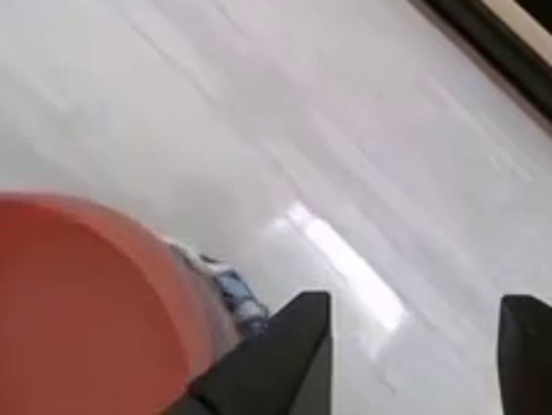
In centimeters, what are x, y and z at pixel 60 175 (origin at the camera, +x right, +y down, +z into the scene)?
(-13.4, -2.0, 51.1)

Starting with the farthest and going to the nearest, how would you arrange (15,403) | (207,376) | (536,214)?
1. (536,214)
2. (15,403)
3. (207,376)

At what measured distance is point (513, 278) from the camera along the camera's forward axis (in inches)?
18.11

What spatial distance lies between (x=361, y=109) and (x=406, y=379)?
0.170 meters

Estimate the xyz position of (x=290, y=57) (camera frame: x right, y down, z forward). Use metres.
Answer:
(0.011, -0.098, 0.522)

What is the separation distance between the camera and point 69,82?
1.741 ft

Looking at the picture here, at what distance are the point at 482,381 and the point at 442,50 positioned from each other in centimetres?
21.3

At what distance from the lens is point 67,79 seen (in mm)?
532

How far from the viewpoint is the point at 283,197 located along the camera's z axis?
491 millimetres

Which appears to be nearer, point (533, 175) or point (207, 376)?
point (207, 376)

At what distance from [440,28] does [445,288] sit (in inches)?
6.88

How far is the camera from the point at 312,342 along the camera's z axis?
91 millimetres

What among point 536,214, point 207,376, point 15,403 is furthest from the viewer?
point 536,214

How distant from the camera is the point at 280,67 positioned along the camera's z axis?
1.705ft

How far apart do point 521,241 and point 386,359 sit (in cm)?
10.7

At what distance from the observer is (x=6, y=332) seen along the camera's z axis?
0.364 meters

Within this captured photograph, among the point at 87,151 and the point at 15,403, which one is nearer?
the point at 15,403

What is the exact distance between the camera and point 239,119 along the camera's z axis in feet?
1.676

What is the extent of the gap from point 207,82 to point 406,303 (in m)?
0.191

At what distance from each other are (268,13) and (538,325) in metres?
0.465

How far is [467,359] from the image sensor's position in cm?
44.9

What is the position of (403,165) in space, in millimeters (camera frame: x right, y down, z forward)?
(80, -26, 490)
